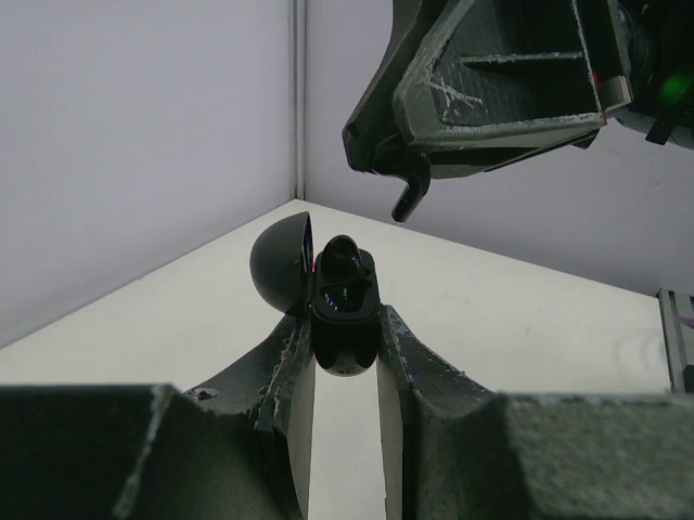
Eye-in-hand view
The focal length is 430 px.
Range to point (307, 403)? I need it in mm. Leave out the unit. 113
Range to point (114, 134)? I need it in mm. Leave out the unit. 571
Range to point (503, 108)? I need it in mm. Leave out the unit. 130
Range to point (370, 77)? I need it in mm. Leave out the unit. 799
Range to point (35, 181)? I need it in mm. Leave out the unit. 502
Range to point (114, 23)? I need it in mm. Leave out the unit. 529
